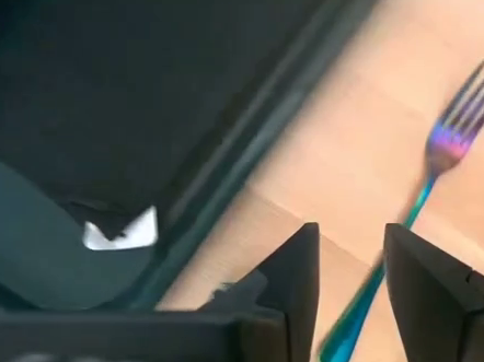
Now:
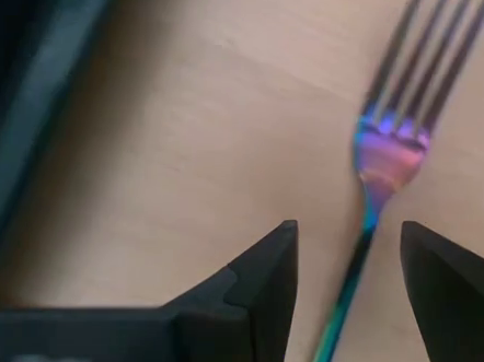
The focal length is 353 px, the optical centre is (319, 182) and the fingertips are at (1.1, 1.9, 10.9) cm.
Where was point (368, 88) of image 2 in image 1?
[441, 113]
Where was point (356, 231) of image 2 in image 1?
[421, 187]
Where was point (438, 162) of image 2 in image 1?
[471, 166]
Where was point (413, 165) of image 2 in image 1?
[458, 157]
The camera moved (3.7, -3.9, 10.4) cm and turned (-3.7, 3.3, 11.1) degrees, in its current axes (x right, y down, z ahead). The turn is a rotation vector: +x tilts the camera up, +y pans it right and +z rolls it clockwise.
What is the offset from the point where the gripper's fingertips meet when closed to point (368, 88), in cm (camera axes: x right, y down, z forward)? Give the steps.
In image 1: (441, 113)
Lens distortion: small, but the point shifts too little to triangulate reliably
Depth ≈ 11.8 cm
Right of the camera = (x − centre x) × depth ÷ focal length = (368 − 319) × 11.8 ÷ 353 = 1.6 cm
Down from the camera = (y − centre y) × depth ÷ focal length = (88 − 182) × 11.8 ÷ 353 = -3.1 cm
Offset = (right, down, depth) − fingertips = (1.6, -3.1, 11.8) − (1.1, 1.9, 10.9) = (0.5, -5.0, 0.9) cm
Is that point where the fingertips would close? no
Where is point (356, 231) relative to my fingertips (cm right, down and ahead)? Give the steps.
In image 1: (421, 187)
Lens distortion: small
Corrected for the turn = (421, 187) rotated by (3.7, -3.3, -11.1) degrees = (397, 147)
Parallax in y = 147 − 231 = -84 px
Pixels from centre = 147 − 182 = -35 px
Depth = (focal length × move down − pixels from centre × move ahead) ÷ parallax = (353 × (-3.9) − (-35) × 10.4) ÷ (-84) = (-1376.7 − (-364)) ÷ (-84) = -1012.7 ÷ (-84) = 12.1 cm
Right of the camera = (x − centre x) × depth ÷ focal length = (356 − 319) × 12.1 ÷ 353 = 1.3 cm
Down from the camera = (y − centre y) × depth ÷ focal length = (231 − 182) × 12.1 ÷ 353 = 1.7 cm
Offset = (right, down, depth) − fingertips = (1.3, 1.7, 12.1) − (1.1, 1.9, 10.9) = (0.2, -0.2, 1.2) cm
Is that point where the fingertips would close? maybe
